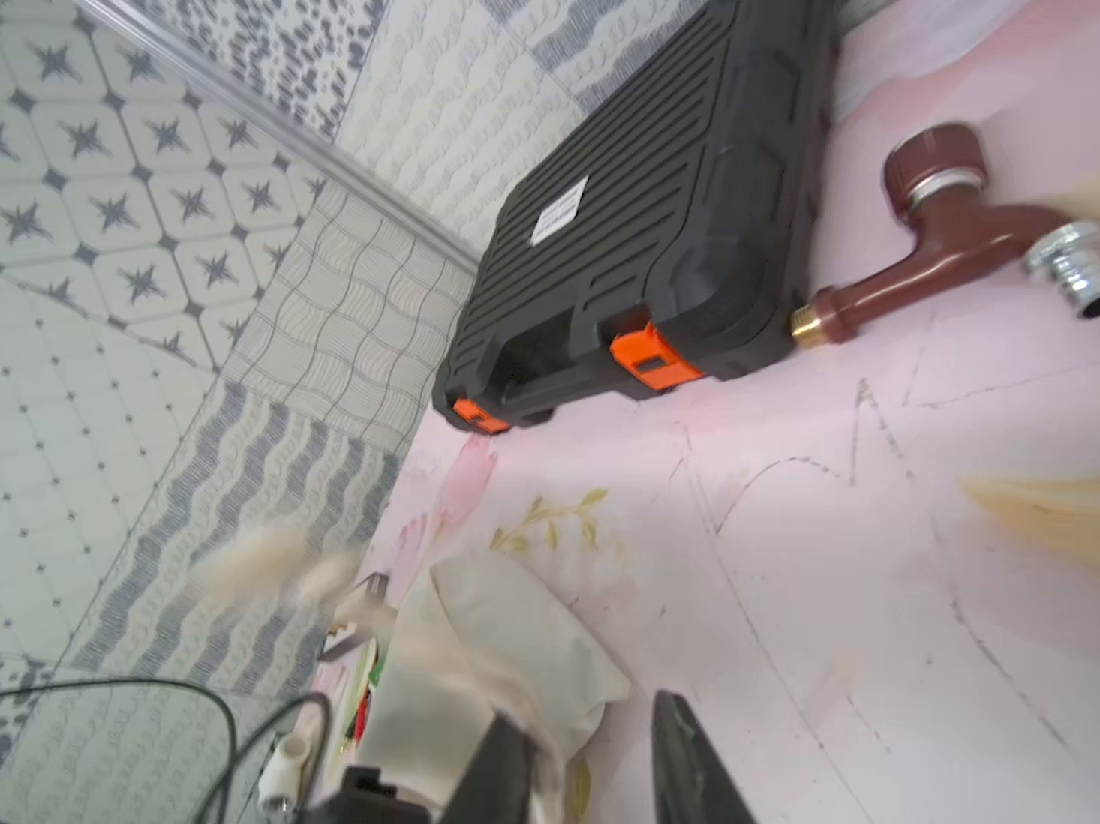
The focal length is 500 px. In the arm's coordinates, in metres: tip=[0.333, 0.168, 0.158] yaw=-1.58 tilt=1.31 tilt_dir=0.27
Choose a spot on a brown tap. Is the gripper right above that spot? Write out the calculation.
Brown tap: pixel (971, 235)
Where the gripper would land: (894, 813)
Gap right in the picture ≈ 0.110 m
Gap up in the picture ≈ 0.170 m
Picture right, in the arm's axes = (cos(yaw), sin(yaw)) = (cos(-1.58), sin(-1.58)) = (-0.009, -1.000)
Picture up, in the arm's axes = (-sin(yaw), cos(yaw)) = (1.000, -0.009)
Move = gap right · picture right + gap up · picture up = 0.110 · (-0.009, -1.000) + 0.170 · (1.000, -0.009) = (0.169, -0.112) m
Goal = tip + move = (0.333, 0.168) + (0.169, -0.112) = (0.502, 0.056) m
Distance to move = √(0.169² + (-0.112)²) = 0.203 m
Lined up (within 0.02 m)? 0.203 ≥ 0.02, so no
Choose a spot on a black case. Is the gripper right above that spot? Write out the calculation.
Black case: pixel (680, 248)
Where the gripper would land: (894, 813)
Gap right in the picture ≈ 0.011 m (measured in the arm's xy plane; from this camera angle, the point appears left of the landing spot)
Gap up in the picture ≈ 0.215 m
Picture right, in the arm's axes = (cos(yaw), sin(yaw)) = (cos(-1.58), sin(-1.58)) = (-0.009, -1.000)
Picture up, in the arm's axes = (-sin(yaw), cos(yaw)) = (1.000, -0.009)
Move = gap right · picture right + gap up · picture up = 0.011 · (-0.009, -1.000) + 0.215 · (1.000, -0.009) = (0.215, -0.013) m
Goal = tip + move = (0.333, 0.168) + (0.215, -0.013) = (0.548, 0.155) m
Distance to move = √(0.215² + (-0.013)²) = 0.215 m
Lined up (within 0.02 m)? 0.215 ≥ 0.02, so no
